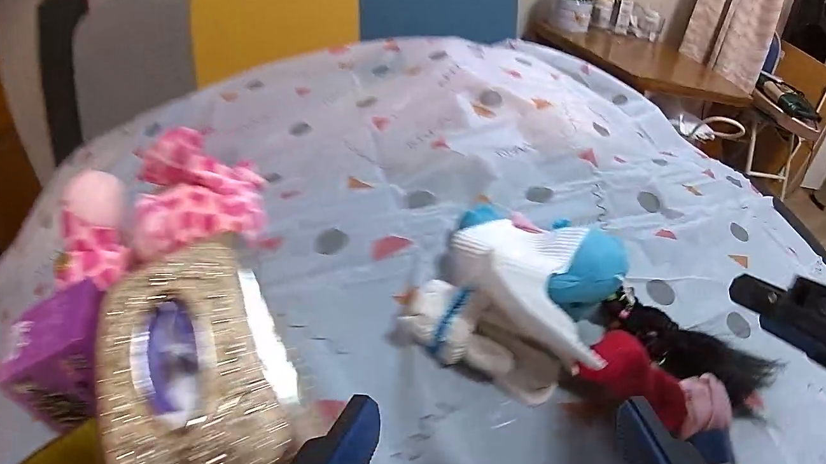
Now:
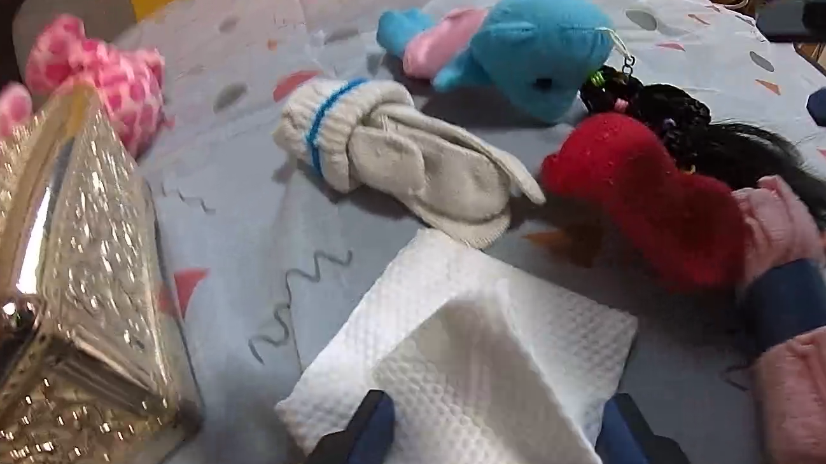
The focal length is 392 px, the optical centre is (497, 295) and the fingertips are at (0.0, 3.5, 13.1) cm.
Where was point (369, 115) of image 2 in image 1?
[477, 326]
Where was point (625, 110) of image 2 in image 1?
[626, 320]
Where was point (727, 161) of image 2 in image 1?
[687, 352]
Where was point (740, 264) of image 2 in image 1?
[680, 429]
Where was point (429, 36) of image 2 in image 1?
[502, 245]
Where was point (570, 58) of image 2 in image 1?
[596, 294]
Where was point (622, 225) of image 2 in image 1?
[617, 403]
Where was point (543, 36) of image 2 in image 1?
[584, 283]
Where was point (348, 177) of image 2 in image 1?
[458, 359]
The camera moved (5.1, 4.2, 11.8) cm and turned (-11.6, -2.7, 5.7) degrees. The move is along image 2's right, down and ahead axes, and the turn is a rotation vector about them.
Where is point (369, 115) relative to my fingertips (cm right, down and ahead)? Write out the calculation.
Match in image 1: (477, 326)
Lens distortion: too large to triangulate
Depth: about 14.5 cm
Right of the camera: about -5.4 cm
Down from the camera: about -7.5 cm
Offset = (right, down, depth) - fingertips = (-5.4, -7.5, 14.5) - (0.0, 3.5, 13.1) = (-5.4, -11.0, 1.4) cm
Between the fingers? no
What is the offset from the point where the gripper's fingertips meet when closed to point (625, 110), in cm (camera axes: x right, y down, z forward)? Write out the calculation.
Match in image 1: (626, 320)
Lens distortion: too large to triangulate
Depth: about 17.4 cm
Right of the camera: about 6.5 cm
Down from the camera: about -9.4 cm
Offset = (right, down, depth) - fingertips = (6.5, -9.4, 17.4) - (0.0, 3.5, 13.1) = (6.5, -12.9, 4.3) cm
Between the fingers? no
